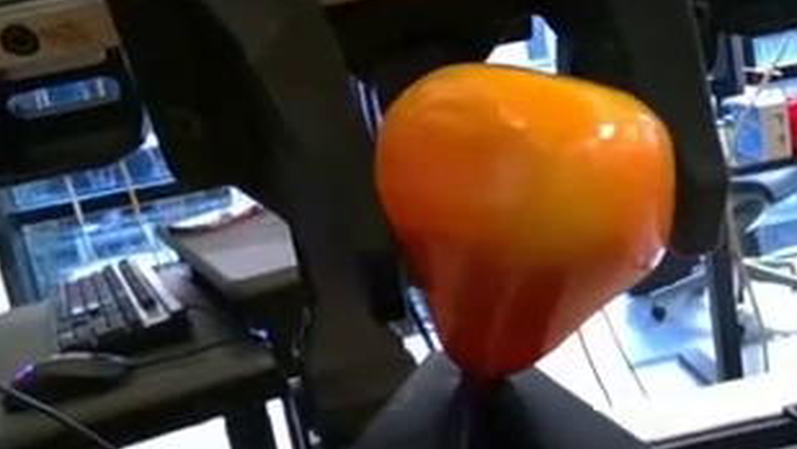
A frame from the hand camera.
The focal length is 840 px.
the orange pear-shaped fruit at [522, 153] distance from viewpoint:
7.9 cm.
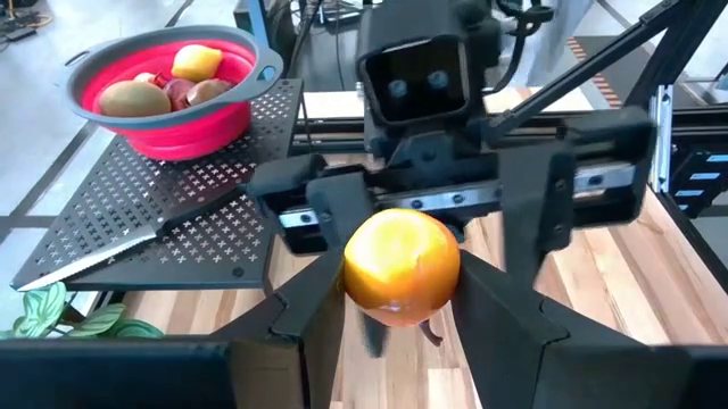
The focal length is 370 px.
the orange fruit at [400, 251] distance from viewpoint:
9.0 cm.
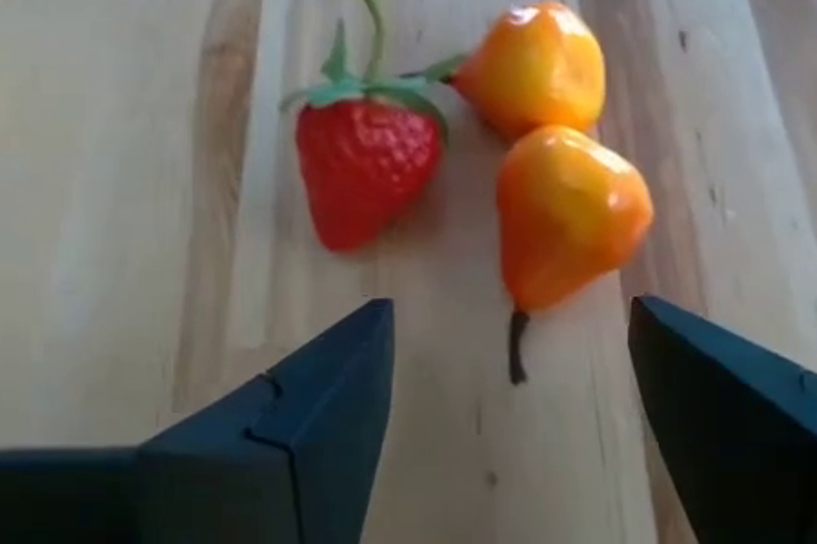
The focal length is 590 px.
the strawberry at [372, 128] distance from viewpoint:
11.5 cm.
